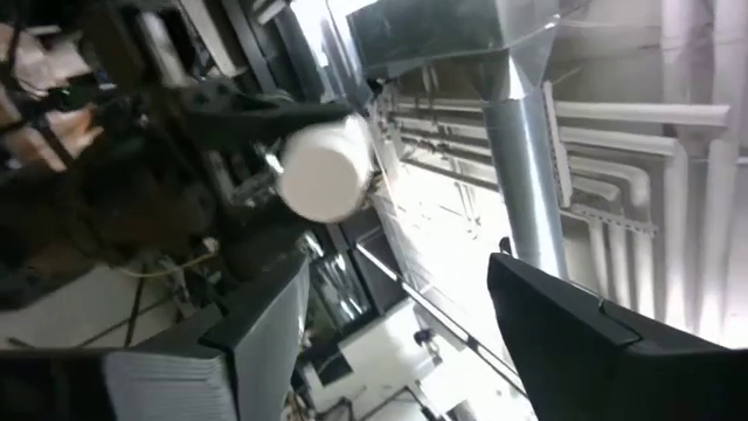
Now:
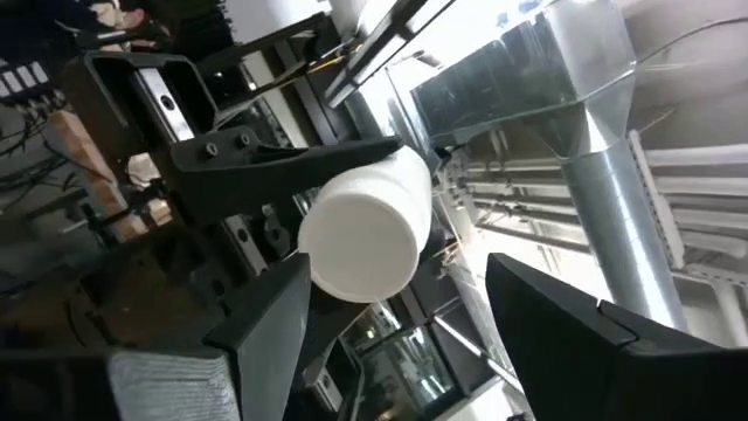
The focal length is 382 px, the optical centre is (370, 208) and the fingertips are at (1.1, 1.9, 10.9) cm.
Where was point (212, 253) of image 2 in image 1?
[196, 175]
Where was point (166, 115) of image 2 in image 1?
[161, 54]
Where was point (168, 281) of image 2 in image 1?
[162, 192]
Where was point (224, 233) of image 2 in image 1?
[204, 160]
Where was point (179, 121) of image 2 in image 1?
[170, 60]
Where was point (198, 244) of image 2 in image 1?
[184, 167]
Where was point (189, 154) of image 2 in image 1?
[191, 98]
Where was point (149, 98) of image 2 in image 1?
[148, 39]
